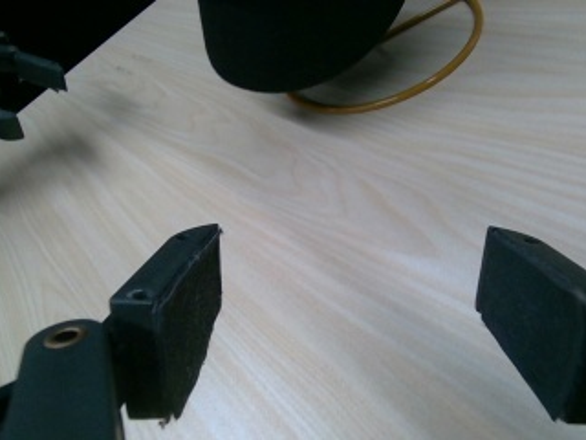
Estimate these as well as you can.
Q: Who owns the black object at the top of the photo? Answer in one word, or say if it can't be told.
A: Unknown
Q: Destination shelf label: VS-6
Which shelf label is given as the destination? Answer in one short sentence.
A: The destination shelf label is VS-6.
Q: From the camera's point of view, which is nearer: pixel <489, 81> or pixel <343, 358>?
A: Pixel <343, 358>
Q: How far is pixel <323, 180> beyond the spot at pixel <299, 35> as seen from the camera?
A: 4.5 centimetres
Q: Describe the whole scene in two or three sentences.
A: A pale surface with a wood-grain pattern fills most of the view, with dark gripper fingers on the left and right. At the top is a black object with a rounded lower edge, and a thin brownish loop curves out beside it. The upper left corner is very dark, with some dark parts sticking out from the left edge.
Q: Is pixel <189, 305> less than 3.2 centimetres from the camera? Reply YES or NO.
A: NO
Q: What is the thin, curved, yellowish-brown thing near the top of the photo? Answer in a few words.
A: A cord-like loop
